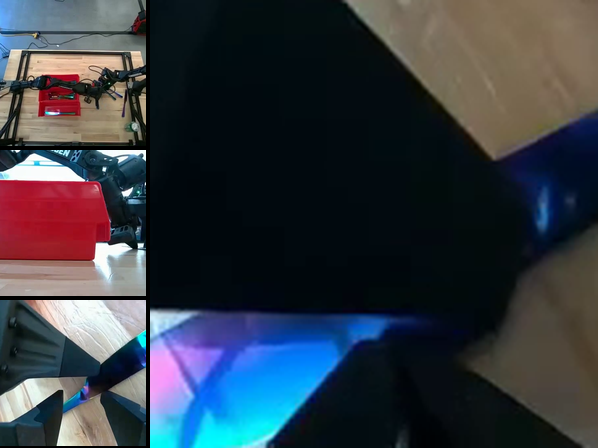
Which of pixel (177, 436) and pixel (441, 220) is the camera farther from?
pixel (177, 436)
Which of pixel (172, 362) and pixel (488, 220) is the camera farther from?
pixel (172, 362)
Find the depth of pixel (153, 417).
4.5 in
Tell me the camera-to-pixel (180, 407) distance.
4.4 in
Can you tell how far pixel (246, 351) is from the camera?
4.2 in
